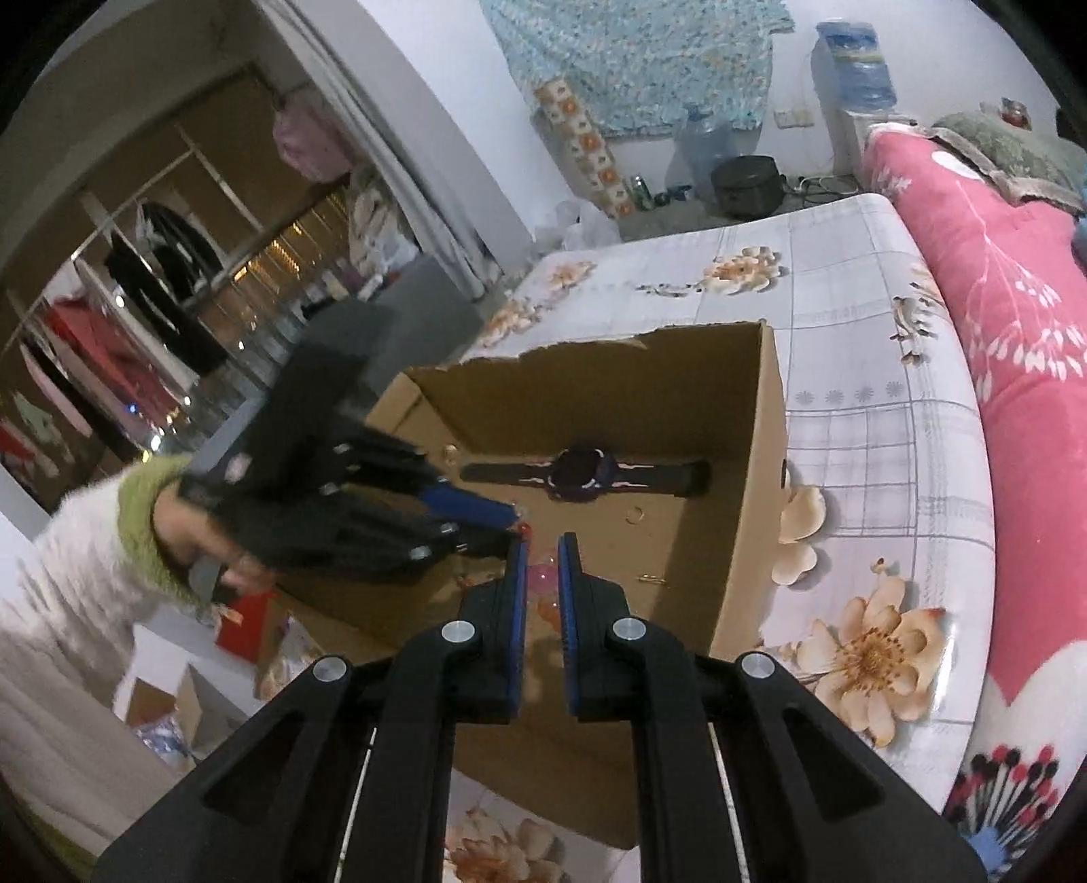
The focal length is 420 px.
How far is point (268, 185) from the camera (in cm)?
188.6
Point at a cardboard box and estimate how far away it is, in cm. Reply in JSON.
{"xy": [670, 394], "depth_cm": 24.0}
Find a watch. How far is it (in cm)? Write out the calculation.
Pixel: (583, 473)
Endpoints: (585, 446), (585, 501)
Size in the image = 501 - 446 = 55 px
Actual size ≈ 4.3 cm
Distance = focal length · actual size / size in the image = 420 · 4.3 / 55 = 32.8 cm
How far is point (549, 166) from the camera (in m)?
1.727
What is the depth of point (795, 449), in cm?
24.3
